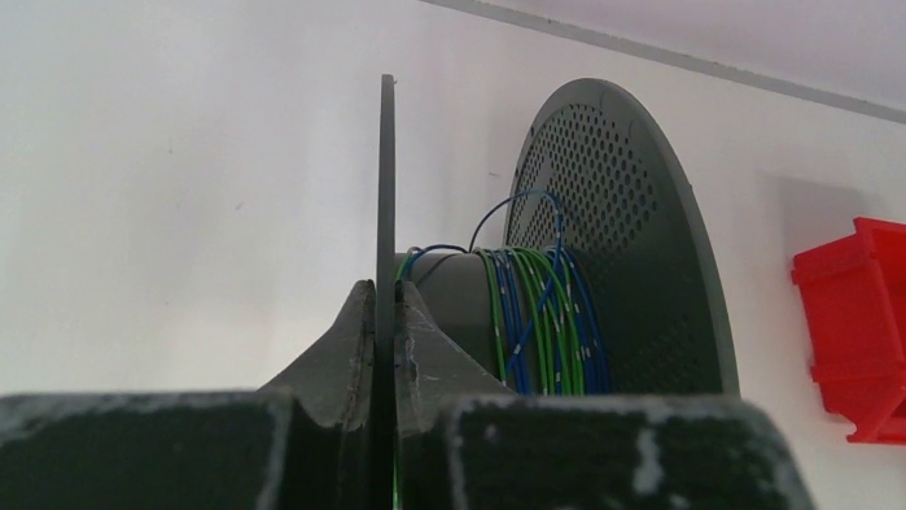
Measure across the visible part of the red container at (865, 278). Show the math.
Physical size: about 18.1 cm
Edges: (865, 218), (865, 441)
Apparent size = 441 - 218 = 223 px
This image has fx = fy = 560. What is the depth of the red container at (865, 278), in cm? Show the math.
Distance = focal length * physical size / apparent size = 560 * 18.1 / 223 = 45.5 cm
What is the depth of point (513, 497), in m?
0.030
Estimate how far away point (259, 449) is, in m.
0.032
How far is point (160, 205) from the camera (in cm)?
43.3
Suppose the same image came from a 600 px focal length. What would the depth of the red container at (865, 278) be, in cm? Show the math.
Distance = focal length * physical size / apparent size = 600 * 18.1 / 223 = 48.7 cm
